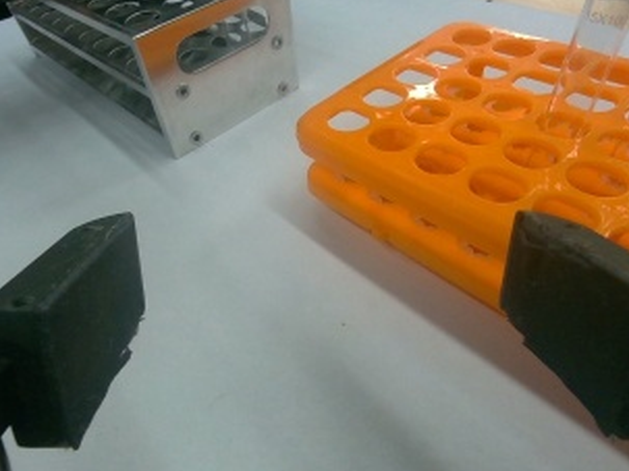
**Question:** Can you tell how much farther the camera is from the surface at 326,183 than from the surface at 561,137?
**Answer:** Roughly 0.03 m

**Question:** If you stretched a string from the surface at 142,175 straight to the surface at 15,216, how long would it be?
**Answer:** Roughly 0.07 m

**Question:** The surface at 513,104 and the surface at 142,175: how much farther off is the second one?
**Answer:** Roughly 0.07 m

